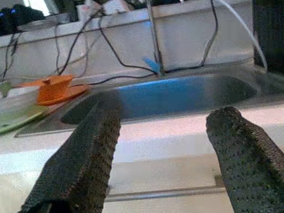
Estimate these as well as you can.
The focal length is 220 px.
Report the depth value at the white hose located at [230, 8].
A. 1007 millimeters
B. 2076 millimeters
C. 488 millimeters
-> C. 488 millimeters
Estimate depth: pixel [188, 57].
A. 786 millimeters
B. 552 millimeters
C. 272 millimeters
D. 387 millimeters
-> A. 786 millimeters
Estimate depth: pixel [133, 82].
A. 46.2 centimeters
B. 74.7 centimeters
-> B. 74.7 centimeters
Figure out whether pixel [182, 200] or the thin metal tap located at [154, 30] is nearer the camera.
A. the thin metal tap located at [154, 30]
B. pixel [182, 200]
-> B. pixel [182, 200]
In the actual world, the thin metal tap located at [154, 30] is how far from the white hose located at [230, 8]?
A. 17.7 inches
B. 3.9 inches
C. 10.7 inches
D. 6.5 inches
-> C. 10.7 inches
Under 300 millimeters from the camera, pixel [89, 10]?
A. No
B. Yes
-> A. No
